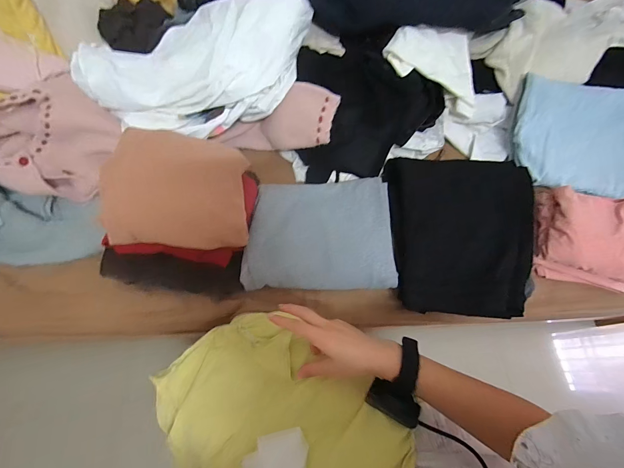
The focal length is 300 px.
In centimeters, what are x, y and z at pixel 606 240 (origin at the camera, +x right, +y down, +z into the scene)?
(51.7, 1.3, 50.2)

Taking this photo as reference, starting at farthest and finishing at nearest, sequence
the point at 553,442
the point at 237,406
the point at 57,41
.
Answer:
the point at 57,41
the point at 237,406
the point at 553,442

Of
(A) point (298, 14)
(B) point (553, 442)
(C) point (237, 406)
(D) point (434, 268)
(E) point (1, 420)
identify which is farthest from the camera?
(E) point (1, 420)

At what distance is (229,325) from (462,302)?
398 mm

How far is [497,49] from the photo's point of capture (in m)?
0.66

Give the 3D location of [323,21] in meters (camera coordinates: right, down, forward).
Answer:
(0.027, -0.478, 0.673)

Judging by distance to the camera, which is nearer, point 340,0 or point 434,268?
point 434,268

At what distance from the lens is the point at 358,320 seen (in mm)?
554

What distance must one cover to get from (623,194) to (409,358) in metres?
0.58

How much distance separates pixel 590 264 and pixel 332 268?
456 mm

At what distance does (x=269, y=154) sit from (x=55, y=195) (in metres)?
0.44

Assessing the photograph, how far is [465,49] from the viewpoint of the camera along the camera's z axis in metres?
0.65

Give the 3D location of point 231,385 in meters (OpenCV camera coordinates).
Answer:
(-0.126, 0.238, 0.464)

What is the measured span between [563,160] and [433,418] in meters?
0.57

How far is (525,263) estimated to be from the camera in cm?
49.7

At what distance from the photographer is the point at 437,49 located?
642 millimetres

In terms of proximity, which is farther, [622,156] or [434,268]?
[622,156]

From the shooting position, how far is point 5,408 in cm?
119.3

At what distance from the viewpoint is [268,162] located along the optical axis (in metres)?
0.69

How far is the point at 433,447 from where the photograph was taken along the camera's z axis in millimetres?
398

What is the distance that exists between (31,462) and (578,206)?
194.2 centimetres

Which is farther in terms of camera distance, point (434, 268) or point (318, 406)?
point (434, 268)

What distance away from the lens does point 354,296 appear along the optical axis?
55.2 centimetres
